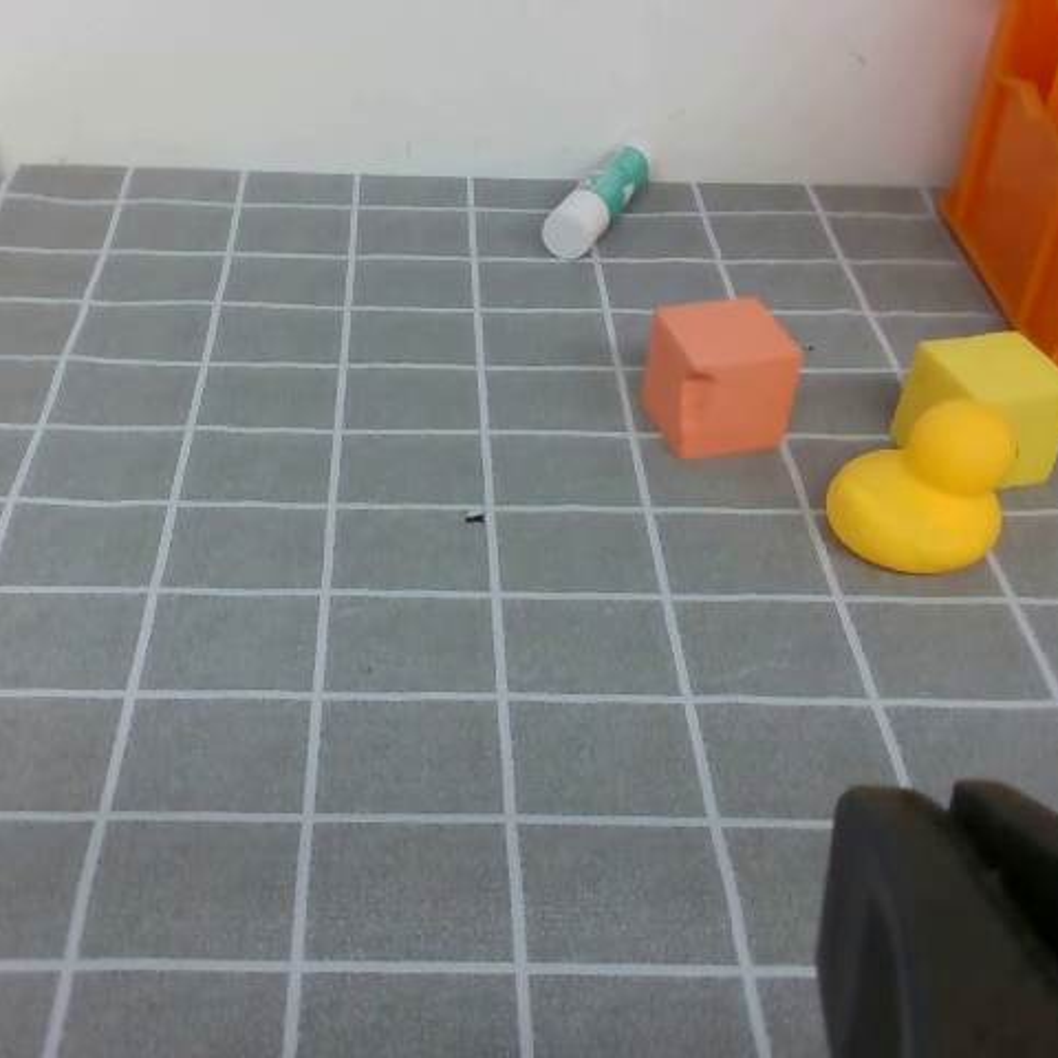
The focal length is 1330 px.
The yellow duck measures 4 cm across.
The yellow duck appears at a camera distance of 38 cm.
